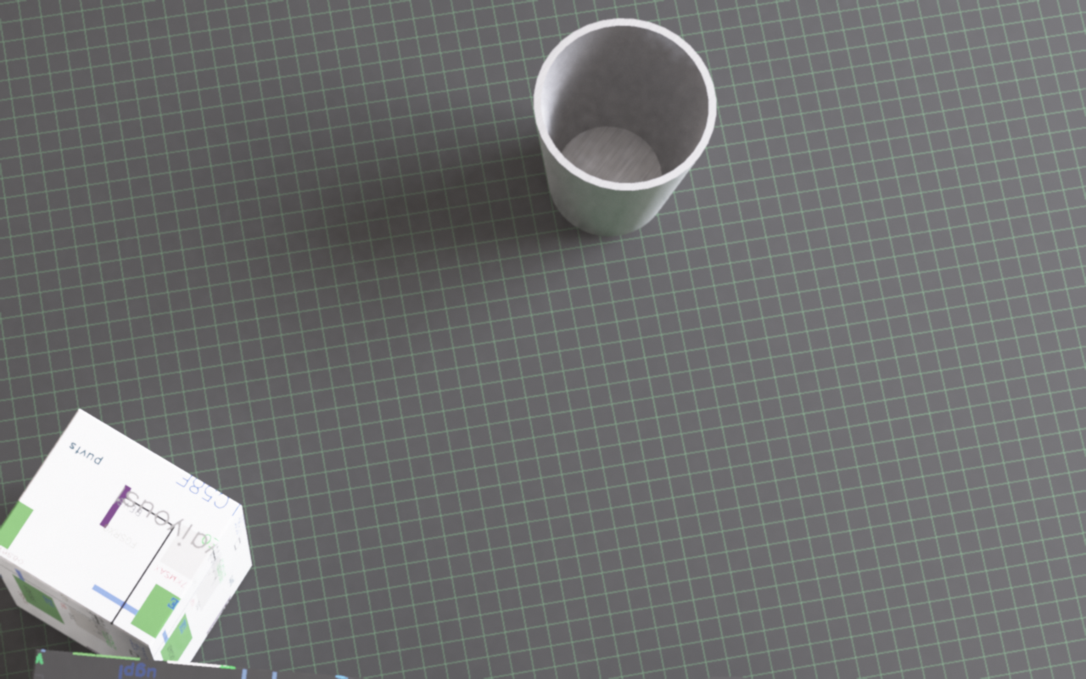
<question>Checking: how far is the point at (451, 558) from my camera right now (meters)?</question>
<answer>I'd say 1.35 metres.</answer>
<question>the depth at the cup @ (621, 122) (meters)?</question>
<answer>1.40 metres, roughly.</answer>
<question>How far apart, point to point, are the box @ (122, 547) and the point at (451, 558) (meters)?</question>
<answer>roughly 0.18 metres</answer>
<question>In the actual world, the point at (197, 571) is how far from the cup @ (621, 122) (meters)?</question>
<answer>About 0.31 metres, straight-line.</answer>
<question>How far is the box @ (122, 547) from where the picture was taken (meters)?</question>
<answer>Looks like 1.22 metres.</answer>
